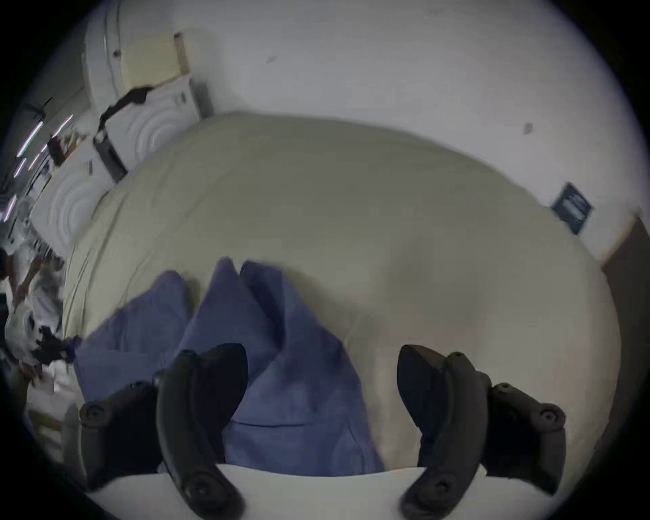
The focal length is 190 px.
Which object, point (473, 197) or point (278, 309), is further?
point (473, 197)

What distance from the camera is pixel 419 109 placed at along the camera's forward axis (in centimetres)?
43.0

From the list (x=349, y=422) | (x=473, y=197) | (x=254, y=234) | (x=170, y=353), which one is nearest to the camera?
(x=349, y=422)

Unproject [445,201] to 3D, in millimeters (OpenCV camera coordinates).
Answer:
(197, -96, 265)

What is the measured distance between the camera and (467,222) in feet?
0.788

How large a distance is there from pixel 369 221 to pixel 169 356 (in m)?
0.289

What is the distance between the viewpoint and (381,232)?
23.1cm

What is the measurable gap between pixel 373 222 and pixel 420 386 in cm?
20.2

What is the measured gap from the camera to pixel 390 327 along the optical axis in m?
0.168

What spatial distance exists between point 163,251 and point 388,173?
0.397m

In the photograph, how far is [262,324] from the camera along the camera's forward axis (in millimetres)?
159

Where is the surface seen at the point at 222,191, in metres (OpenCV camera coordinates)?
(-0.182, -0.124, 0.298)

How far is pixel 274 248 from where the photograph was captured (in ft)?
0.730

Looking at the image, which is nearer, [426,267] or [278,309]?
[278,309]

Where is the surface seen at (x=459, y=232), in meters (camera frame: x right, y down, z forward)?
(0.191, -0.041, 0.229)

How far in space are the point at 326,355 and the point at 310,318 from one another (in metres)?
0.036

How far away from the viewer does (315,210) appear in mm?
257

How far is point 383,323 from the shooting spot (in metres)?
0.170

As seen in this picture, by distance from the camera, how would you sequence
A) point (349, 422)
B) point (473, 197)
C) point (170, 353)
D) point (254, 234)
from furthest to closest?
point (473, 197)
point (254, 234)
point (170, 353)
point (349, 422)

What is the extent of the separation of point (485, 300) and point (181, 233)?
0.431 meters

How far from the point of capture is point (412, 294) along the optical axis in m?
0.184

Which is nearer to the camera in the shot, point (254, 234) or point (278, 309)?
point (278, 309)

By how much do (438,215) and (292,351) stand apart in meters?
0.261
